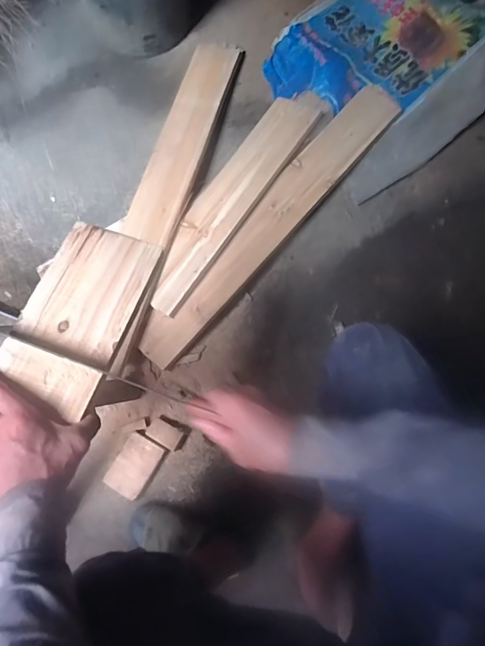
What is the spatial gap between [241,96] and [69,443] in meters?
1.035

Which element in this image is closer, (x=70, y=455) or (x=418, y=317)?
(x=70, y=455)

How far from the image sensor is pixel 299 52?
1122 millimetres

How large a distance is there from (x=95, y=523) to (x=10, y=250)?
0.684m

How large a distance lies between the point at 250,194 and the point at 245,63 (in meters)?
0.431

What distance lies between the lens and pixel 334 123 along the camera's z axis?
1050mm

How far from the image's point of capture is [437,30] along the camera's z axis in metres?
1.061

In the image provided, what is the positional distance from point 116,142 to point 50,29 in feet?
1.408

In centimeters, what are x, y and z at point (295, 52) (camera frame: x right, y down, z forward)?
(14.6, -74.5, 112.4)

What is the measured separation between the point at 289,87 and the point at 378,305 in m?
0.645

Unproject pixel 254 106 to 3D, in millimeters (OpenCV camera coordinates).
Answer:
(34, -593, 1120)

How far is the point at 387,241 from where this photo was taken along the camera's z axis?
101.2cm

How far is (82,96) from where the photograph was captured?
1.098 m

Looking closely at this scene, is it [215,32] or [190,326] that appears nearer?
[190,326]

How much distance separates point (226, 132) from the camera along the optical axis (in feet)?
3.579

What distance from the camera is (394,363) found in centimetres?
51.8

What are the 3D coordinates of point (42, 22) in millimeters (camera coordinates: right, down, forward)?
(-567, -855, 1160)

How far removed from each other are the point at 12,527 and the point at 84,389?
149mm

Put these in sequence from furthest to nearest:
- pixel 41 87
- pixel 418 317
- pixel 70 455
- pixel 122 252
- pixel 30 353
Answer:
pixel 41 87 → pixel 418 317 → pixel 122 252 → pixel 30 353 → pixel 70 455

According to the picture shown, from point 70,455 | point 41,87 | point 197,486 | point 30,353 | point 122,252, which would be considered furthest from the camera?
point 41,87

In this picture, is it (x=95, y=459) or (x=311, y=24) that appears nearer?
(x=95, y=459)

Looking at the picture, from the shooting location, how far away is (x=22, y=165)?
1060mm

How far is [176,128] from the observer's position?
1.043 m
